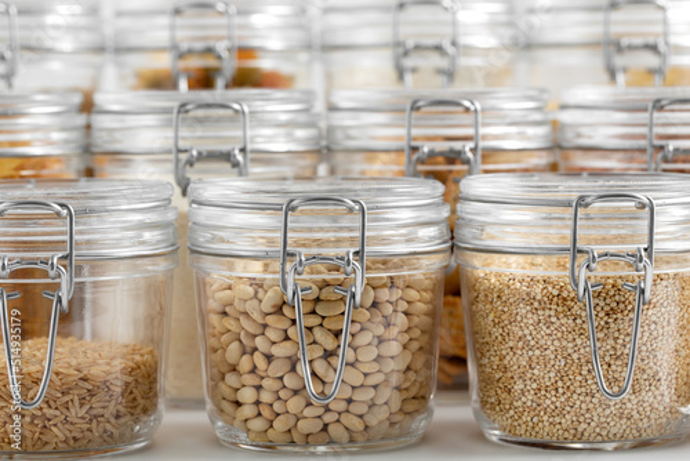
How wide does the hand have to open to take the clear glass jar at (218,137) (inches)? 4.0 in
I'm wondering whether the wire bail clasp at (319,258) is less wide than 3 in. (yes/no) Yes
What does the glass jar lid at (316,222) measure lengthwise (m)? 0.103 m
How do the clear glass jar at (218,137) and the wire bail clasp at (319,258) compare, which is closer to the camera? The wire bail clasp
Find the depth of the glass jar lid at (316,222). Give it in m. 0.707 m
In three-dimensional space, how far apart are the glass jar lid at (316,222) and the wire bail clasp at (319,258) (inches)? 0.6 in
